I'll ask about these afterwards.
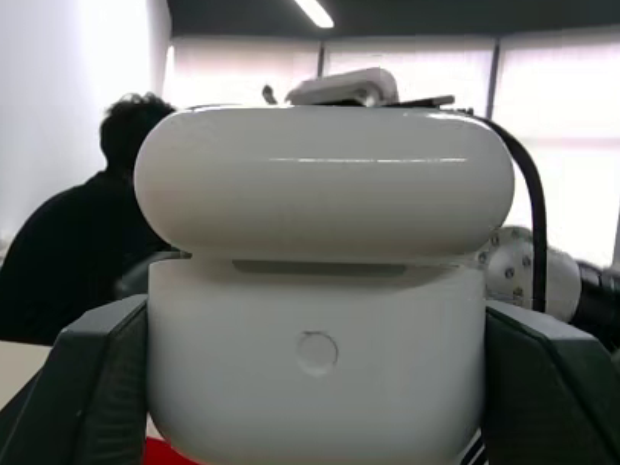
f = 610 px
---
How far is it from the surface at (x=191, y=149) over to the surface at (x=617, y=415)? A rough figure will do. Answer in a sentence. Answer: Measured point to point, the surface at (x=191, y=149) and the surface at (x=617, y=415) are 60 millimeters apart.
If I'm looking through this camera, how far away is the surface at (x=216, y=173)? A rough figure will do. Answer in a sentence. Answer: The camera sees the surface at (x=216, y=173) at a depth of 80 millimeters.
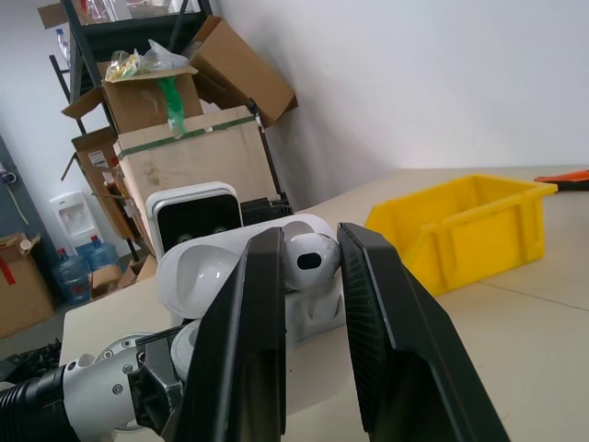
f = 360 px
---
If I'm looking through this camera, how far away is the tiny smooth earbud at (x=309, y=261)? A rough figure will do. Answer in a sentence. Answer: Looking through the camera, the tiny smooth earbud at (x=309, y=261) is about 92 millimeters away.
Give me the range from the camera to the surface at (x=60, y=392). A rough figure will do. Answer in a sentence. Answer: From where the picture was taken, the surface at (x=60, y=392) is about 206 millimeters away.
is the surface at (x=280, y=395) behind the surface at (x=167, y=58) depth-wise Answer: nope
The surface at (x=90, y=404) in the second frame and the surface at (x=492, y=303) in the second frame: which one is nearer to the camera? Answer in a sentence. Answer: Depth-wise, of the surface at (x=90, y=404) in the second frame and the surface at (x=492, y=303) in the second frame, the nearer is the surface at (x=90, y=404) in the second frame.
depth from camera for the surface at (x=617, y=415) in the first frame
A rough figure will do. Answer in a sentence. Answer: From the look of it, the surface at (x=617, y=415) in the first frame is 65 millimeters from the camera.
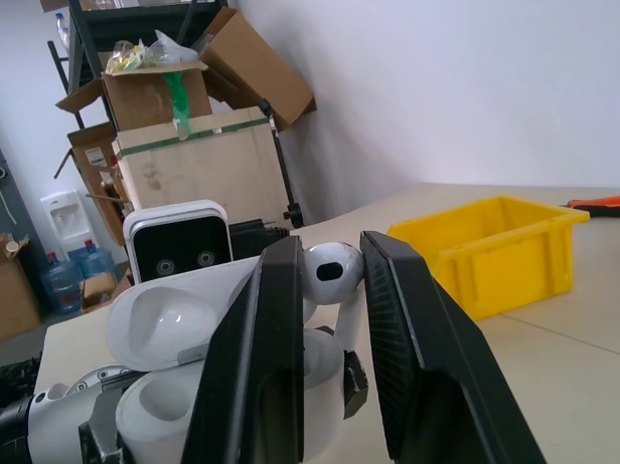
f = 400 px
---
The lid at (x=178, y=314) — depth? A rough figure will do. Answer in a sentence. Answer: The camera sees the lid at (x=178, y=314) at a depth of 106 millimeters.
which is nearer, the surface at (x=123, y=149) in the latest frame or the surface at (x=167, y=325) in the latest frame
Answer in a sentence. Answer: Of the surface at (x=123, y=149) in the latest frame and the surface at (x=167, y=325) in the latest frame, the camera is closer to the surface at (x=167, y=325) in the latest frame.
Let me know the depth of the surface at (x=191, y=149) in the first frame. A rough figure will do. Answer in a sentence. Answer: The camera is separated from the surface at (x=191, y=149) in the first frame by 81 millimeters.
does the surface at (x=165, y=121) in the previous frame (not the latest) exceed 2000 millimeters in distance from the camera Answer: nope
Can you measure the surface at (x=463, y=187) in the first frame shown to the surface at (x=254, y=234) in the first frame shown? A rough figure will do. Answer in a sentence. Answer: The direct distance between the surface at (x=463, y=187) in the first frame shown and the surface at (x=254, y=234) in the first frame shown works out to 28 millimeters.
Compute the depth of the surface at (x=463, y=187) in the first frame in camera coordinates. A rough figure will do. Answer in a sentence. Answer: Seen from the camera, the surface at (x=463, y=187) in the first frame lies at a depth of 79 millimeters.
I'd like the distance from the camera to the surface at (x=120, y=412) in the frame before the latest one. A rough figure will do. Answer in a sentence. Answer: The camera depth at the surface at (x=120, y=412) in the frame before the latest one is 204 millimeters.
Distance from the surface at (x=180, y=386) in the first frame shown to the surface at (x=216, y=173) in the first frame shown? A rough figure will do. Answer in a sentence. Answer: The segment joining the surface at (x=216, y=173) in the first frame shown and the surface at (x=180, y=386) in the first frame shown has a length of 31 millimeters.
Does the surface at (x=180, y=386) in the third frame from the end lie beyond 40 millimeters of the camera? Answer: yep
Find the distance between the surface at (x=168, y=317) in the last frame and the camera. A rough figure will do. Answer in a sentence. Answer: The surface at (x=168, y=317) in the last frame appears at a camera distance of 105 millimeters.
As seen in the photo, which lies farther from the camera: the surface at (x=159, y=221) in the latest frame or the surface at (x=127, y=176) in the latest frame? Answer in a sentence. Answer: Seen from the camera, of the surface at (x=159, y=221) in the latest frame and the surface at (x=127, y=176) in the latest frame the further one is the surface at (x=127, y=176) in the latest frame.
